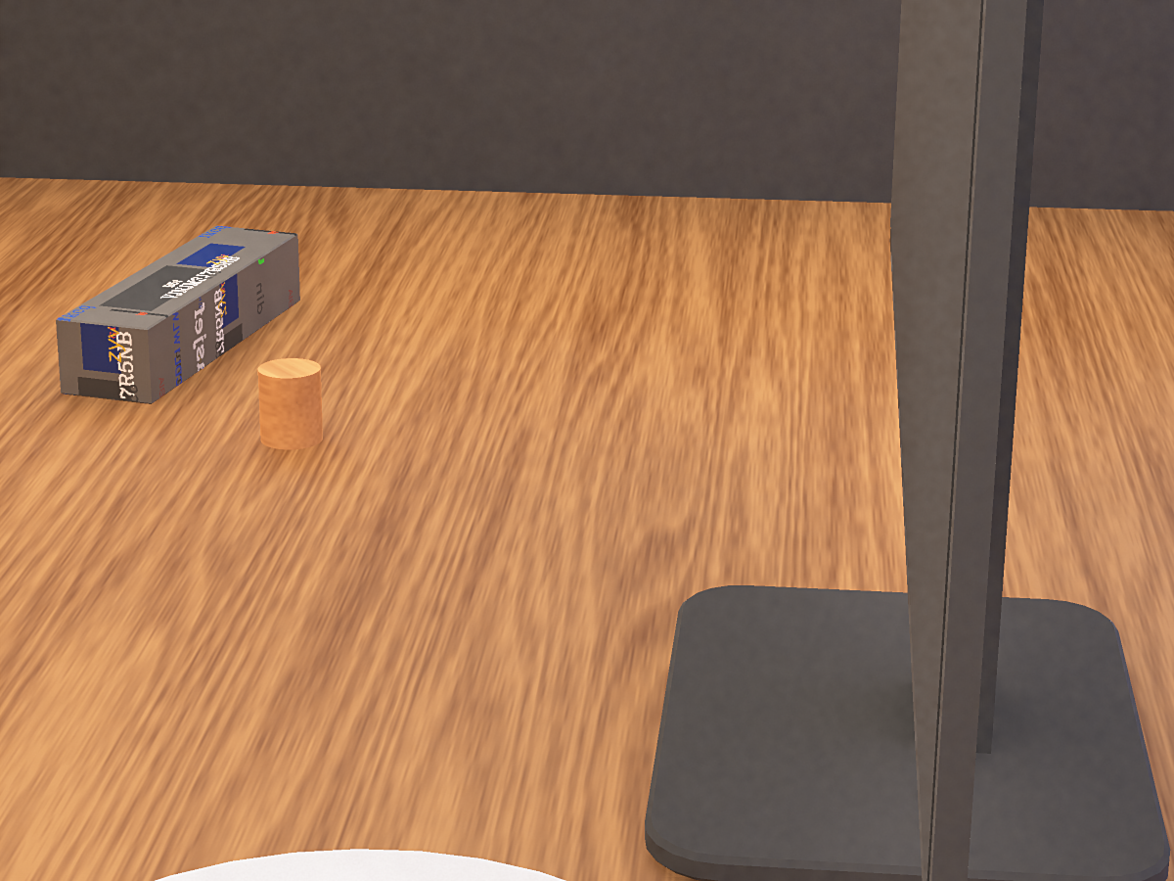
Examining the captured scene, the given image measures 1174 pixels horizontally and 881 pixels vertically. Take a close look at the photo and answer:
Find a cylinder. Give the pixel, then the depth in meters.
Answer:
(290,403), 1.163 meters

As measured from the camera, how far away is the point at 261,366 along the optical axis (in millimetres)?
1174

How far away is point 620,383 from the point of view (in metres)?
1.263

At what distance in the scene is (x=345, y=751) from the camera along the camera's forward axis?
887 mm

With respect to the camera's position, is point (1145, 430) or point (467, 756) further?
point (1145, 430)

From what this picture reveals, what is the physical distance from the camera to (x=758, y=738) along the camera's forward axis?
0.876 m

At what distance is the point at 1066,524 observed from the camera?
3.579ft

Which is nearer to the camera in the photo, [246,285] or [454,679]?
[454,679]

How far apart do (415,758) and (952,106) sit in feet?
1.199

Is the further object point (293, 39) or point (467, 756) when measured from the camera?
point (293, 39)

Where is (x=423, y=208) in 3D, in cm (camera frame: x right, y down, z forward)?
(-10.3, -14.5, 157.5)

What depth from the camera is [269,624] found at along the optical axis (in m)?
0.987

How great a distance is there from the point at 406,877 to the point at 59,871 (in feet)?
0.402

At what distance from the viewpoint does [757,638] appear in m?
0.954

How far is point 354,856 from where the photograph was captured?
0.770 meters

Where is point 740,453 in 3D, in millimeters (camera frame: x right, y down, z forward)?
(71, 6, 1170)

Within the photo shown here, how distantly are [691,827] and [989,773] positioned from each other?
11.0 centimetres

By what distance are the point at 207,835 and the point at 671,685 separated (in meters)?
0.183
